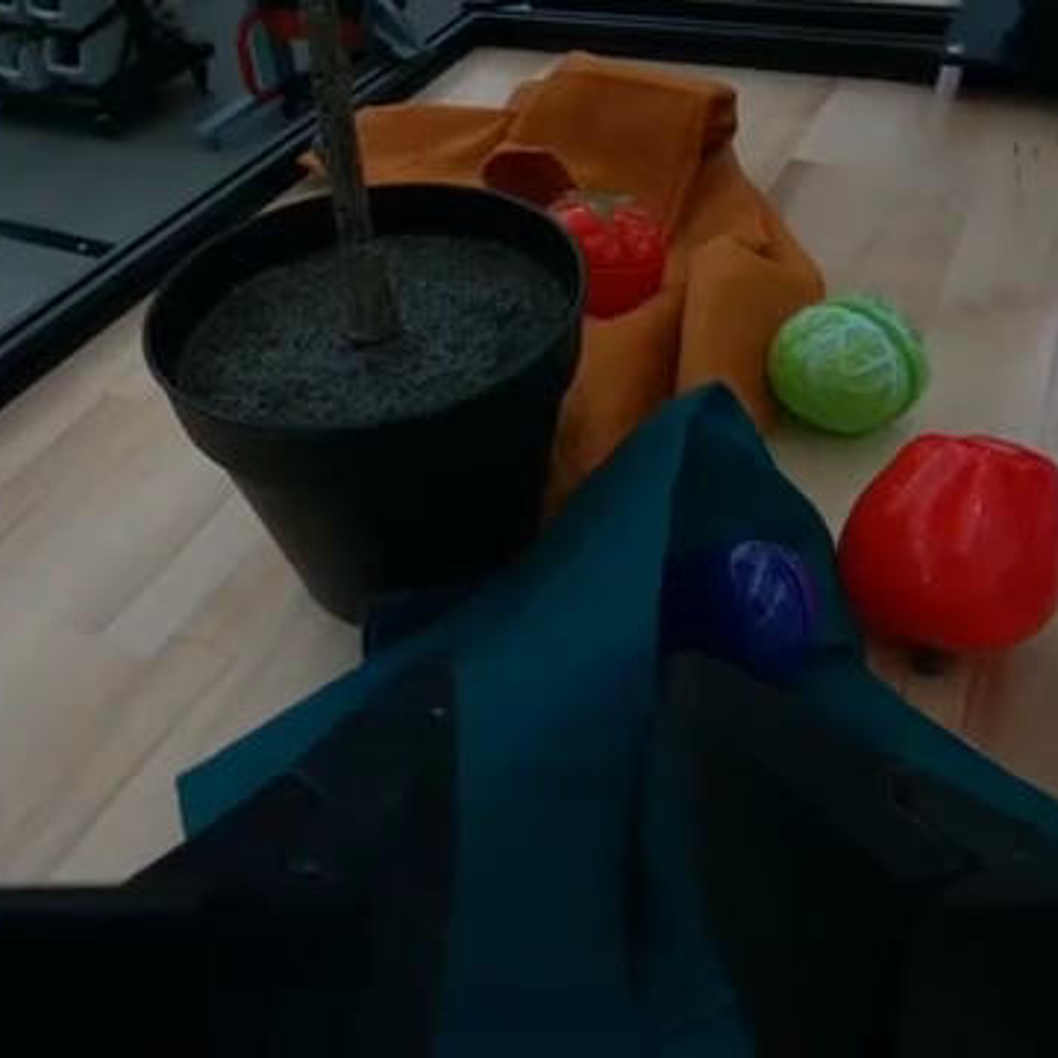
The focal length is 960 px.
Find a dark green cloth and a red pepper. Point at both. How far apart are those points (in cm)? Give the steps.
Dark green cloth: pixel (592, 633), depth ≈ 20.4 cm
Red pepper: pixel (953, 545), depth ≈ 24.5 cm
Difference across the image ≈ 10.0 cm
Depth difference = 24.5 - 20.4 = 4.1 cm
Distance = √(difference across the image² + depth difference²) = √(10.0² + 4.1²) = 10.8 cm
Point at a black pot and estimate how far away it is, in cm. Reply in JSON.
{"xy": [371, 368], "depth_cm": 25.7}
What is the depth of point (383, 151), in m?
0.523
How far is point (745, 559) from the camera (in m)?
0.235
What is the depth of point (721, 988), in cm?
20.7
